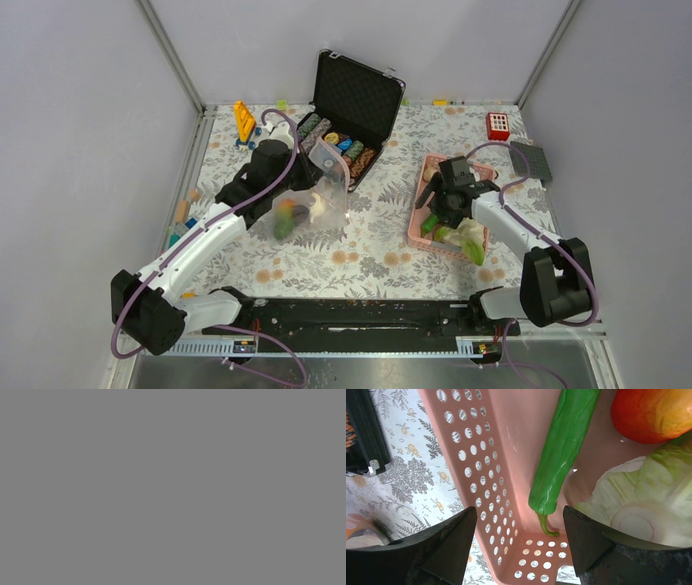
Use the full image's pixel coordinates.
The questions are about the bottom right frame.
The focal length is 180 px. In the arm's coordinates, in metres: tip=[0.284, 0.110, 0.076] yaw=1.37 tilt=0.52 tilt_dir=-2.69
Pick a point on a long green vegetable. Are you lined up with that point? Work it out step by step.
Long green vegetable: at (562, 450)
Going straight down, the gripper lands at: (532, 489)
Offset right in the image ~ 0.027 m
Offset up in the image ~ 0.044 m
Image right, in the arm's axes = (cos(yaw), sin(yaw)) = (cos(1.37), sin(1.37)) = (0.199, 0.980)
Image up, in the arm's axes = (-sin(yaw), cos(yaw)) = (-0.980, 0.199)
Move = offset right * image right + offset up * image up = 0.027 * (0.199, 0.980) + 0.044 * (-0.980, 0.199) = (-0.038, 0.035) m
New position = tip + move = (0.284, 0.110) + (-0.038, 0.035) = (0.246, 0.145) m
Distance to move = sqrt((-0.038)**2 + 0.035**2) = 0.052 m
Lined up (within 0.02 m)? 0.052 >= 0.02, so no
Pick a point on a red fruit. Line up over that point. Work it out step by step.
Red fruit: at (652, 413)
Going straight down, the gripper lands at: (532, 489)
Offset right in the image ~ 0.077 m
Offset up in the image ~ 0.077 m
Image right, in the arm's axes = (cos(yaw), sin(yaw)) = (cos(1.37), sin(1.37)) = (0.199, 0.980)
Image up, in the arm's axes = (-sin(yaw), cos(yaw)) = (-0.980, 0.199)
Move = offset right * image right + offset up * image up = 0.077 * (0.199, 0.980) + 0.077 * (-0.980, 0.199) = (-0.060, 0.091) m
New position = tip + move = (0.284, 0.110) + (-0.060, 0.091) = (0.224, 0.201) m
Distance to move = sqrt((-0.060)**2 + 0.091**2) = 0.109 m
Lined up before moving (within 0.02 m)? 0.109 >= 0.02, so no
